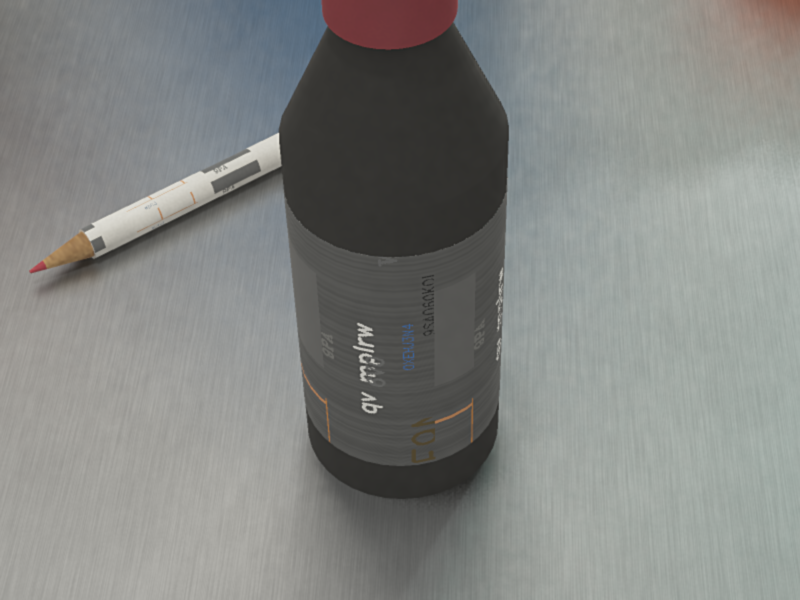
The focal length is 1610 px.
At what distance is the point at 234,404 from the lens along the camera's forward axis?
1.529ft

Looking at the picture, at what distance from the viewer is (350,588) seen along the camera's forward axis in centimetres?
42.2

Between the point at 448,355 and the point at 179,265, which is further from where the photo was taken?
the point at 179,265

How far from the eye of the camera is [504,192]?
1.265 ft

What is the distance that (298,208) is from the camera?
37.9 centimetres

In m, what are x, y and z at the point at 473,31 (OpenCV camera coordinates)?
(0.027, -0.097, 0.584)

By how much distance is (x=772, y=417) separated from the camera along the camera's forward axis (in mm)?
459

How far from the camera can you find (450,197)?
0.36 metres

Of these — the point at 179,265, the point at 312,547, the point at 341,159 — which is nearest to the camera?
the point at 341,159

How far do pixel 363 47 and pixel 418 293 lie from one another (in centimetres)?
6.4

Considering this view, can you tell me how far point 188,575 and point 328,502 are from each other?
4.3 centimetres

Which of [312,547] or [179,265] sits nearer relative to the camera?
[312,547]

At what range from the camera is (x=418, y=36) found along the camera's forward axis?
1.128 ft

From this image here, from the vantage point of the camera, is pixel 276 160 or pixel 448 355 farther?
pixel 276 160

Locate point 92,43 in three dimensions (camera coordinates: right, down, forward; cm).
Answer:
(-11.2, -9.3, 58.4)

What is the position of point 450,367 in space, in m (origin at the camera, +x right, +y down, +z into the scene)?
(0.013, 0.017, 0.406)

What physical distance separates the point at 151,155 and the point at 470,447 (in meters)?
0.17

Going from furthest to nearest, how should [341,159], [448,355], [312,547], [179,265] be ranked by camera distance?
[179,265]
[312,547]
[448,355]
[341,159]

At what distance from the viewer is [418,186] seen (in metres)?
0.36

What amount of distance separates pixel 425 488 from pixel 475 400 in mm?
32

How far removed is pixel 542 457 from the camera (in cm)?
45.1

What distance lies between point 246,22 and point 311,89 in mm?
236

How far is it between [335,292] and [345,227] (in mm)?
24
